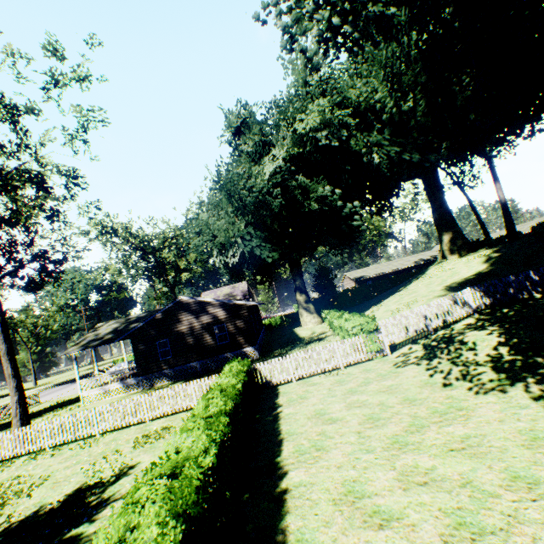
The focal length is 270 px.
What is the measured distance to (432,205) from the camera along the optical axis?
96.7ft

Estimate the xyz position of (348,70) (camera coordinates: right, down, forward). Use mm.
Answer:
(7393, -19401, 26141)

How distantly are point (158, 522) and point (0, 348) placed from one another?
17.6m

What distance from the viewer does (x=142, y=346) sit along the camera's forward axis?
2311 cm

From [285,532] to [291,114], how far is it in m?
26.6

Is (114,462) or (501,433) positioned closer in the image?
(501,433)

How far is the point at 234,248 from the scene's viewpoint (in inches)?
1138

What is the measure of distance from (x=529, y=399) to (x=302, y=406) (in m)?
6.73

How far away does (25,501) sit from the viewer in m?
8.75

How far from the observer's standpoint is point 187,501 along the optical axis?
397 cm

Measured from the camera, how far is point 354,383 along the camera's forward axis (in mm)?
11359

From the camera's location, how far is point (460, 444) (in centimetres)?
603

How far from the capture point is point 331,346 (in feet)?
45.5

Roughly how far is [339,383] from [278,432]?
403cm

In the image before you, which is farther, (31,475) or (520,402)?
(31,475)

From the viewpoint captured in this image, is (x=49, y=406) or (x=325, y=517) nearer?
(x=325, y=517)

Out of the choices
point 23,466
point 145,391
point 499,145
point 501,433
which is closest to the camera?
point 501,433

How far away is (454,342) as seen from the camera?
12.4 metres

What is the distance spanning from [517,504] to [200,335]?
21440 mm

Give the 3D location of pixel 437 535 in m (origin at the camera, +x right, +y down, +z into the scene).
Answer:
(2.55, 4.05, 4.19)

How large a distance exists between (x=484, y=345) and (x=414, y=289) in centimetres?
1435

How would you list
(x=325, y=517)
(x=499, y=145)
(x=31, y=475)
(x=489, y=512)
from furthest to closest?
(x=499, y=145) → (x=31, y=475) → (x=325, y=517) → (x=489, y=512)

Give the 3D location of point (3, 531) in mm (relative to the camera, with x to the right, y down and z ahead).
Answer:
(-7294, 7063, 7398)
